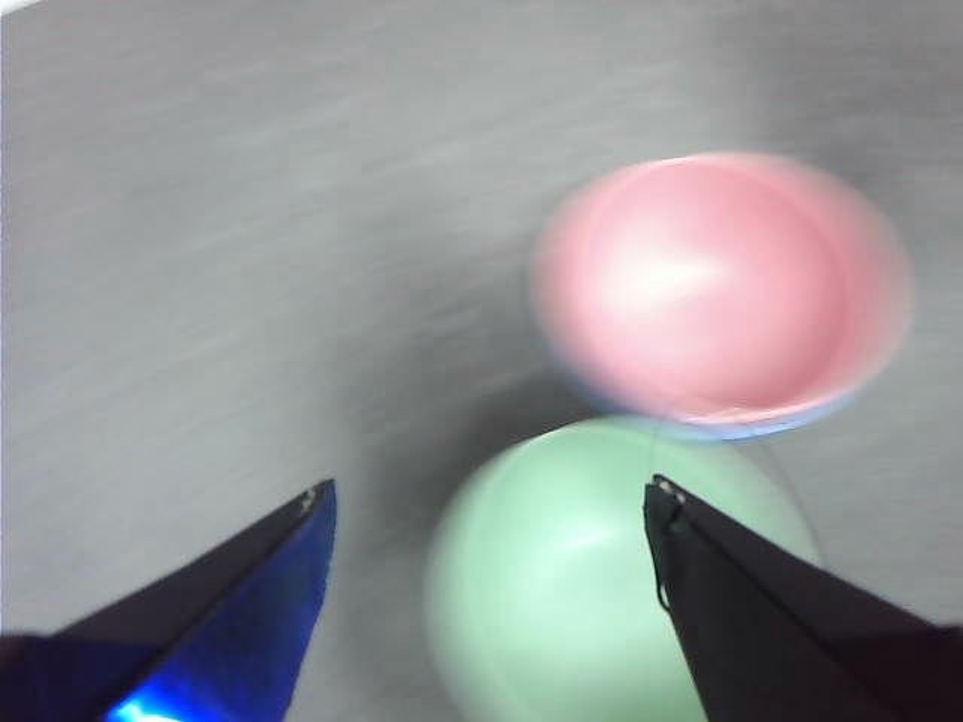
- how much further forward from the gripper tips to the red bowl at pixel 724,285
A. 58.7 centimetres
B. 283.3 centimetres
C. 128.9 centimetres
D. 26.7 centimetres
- D
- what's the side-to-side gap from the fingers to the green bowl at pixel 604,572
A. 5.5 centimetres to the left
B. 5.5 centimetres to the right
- B
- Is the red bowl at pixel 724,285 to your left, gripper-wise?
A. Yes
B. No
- B
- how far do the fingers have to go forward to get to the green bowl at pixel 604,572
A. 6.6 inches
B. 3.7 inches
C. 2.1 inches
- A
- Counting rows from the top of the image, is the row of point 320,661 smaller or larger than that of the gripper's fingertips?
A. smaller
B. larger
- B
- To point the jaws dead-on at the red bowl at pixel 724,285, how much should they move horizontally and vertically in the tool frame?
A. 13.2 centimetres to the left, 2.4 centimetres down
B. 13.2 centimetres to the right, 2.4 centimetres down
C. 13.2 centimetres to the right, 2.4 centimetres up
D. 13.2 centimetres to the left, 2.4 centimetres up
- B
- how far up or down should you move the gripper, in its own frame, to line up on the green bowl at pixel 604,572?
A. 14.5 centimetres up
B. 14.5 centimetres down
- B
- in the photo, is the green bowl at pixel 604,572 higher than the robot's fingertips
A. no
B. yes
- A
